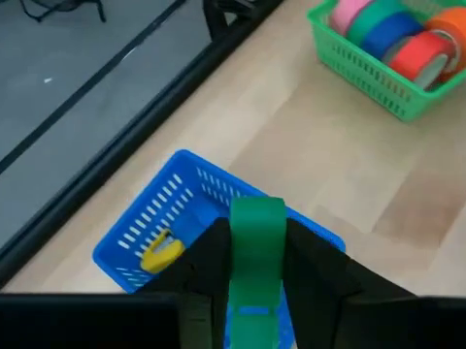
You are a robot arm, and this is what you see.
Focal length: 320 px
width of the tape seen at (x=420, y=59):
39 millimeters
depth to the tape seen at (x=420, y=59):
261 millimeters
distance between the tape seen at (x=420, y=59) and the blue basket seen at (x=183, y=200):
237 millimeters
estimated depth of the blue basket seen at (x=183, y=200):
292 millimeters
